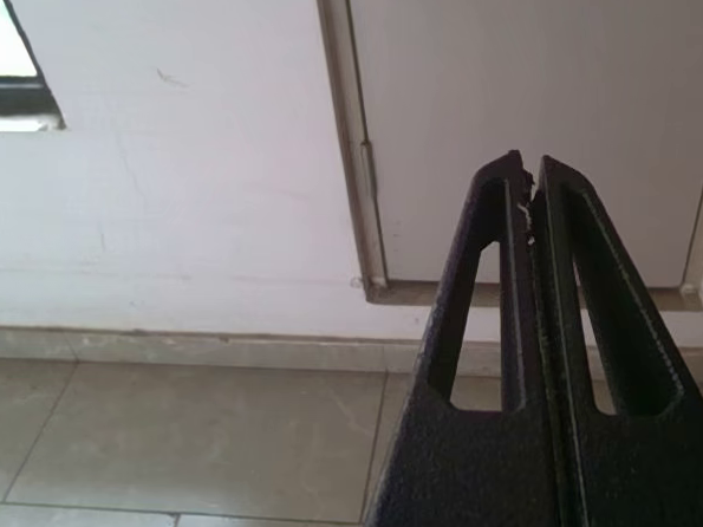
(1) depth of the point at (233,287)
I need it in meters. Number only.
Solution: 1.39
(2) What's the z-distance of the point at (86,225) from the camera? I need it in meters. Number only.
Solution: 1.34
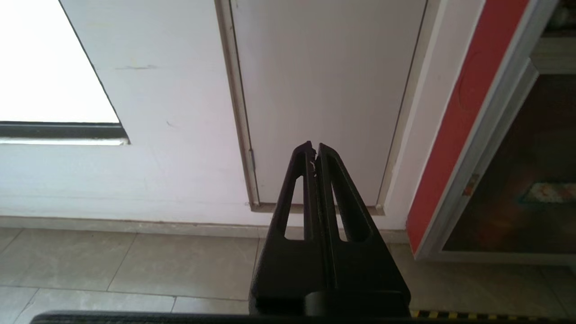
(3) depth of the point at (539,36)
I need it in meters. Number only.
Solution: 0.57
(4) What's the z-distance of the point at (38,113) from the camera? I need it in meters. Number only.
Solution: 1.12
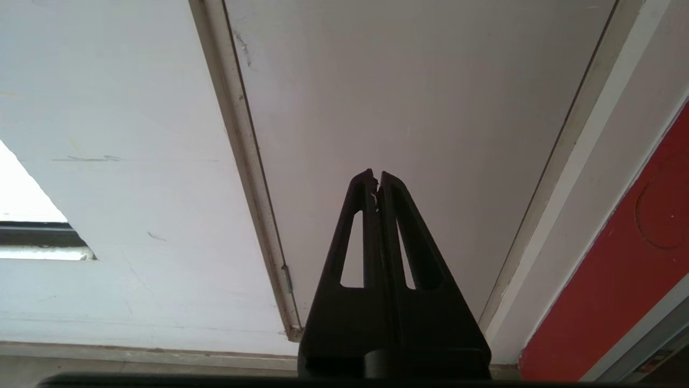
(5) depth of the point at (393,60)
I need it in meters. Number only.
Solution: 0.50
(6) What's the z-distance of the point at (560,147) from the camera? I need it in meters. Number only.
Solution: 0.58
